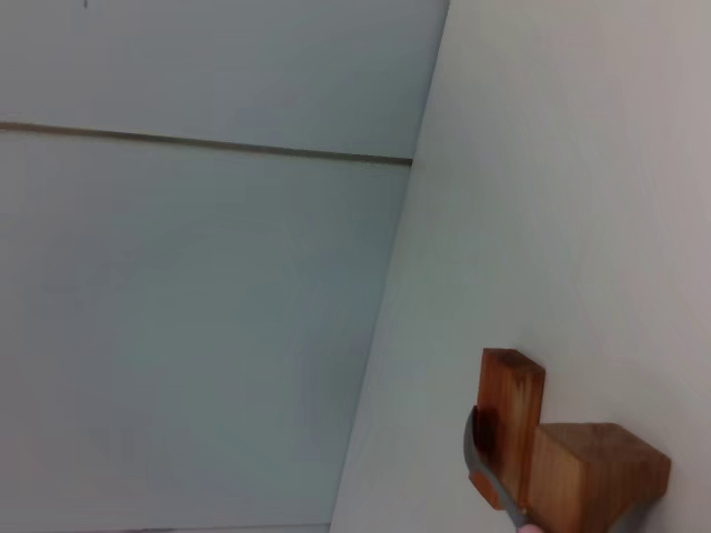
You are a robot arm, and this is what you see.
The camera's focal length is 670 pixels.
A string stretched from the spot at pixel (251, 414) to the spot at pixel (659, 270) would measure 433mm.
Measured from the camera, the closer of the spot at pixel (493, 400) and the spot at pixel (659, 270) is the spot at pixel (659, 270).
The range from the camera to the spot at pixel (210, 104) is 423mm.
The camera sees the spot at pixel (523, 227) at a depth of 299mm.
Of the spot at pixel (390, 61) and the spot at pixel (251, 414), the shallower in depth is the spot at pixel (390, 61).
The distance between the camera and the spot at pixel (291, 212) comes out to 474mm.
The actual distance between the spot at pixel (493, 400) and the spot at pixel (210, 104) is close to 259mm.
